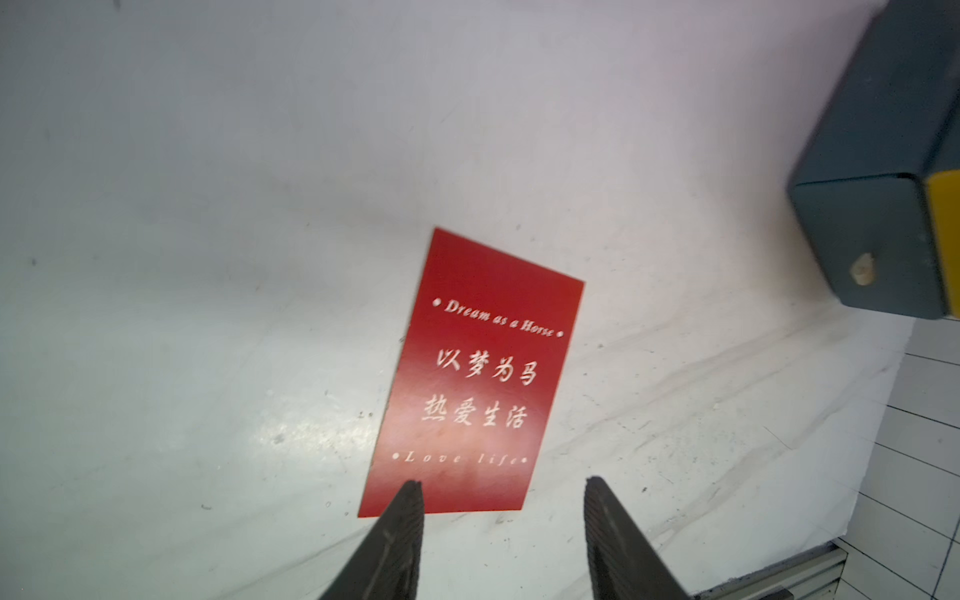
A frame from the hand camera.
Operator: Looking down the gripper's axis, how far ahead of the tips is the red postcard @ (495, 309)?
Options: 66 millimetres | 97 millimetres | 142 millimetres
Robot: 97 millimetres
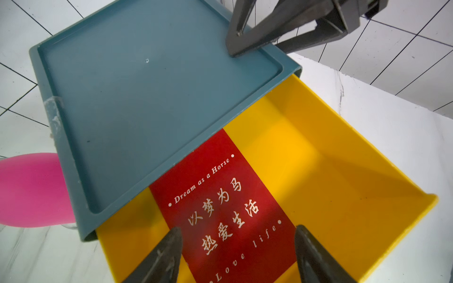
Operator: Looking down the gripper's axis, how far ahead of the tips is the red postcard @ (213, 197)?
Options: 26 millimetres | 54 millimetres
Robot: 54 millimetres
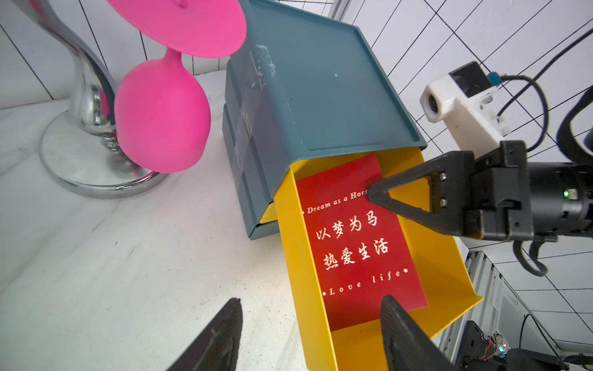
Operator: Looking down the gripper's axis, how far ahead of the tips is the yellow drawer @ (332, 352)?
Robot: 13 millimetres
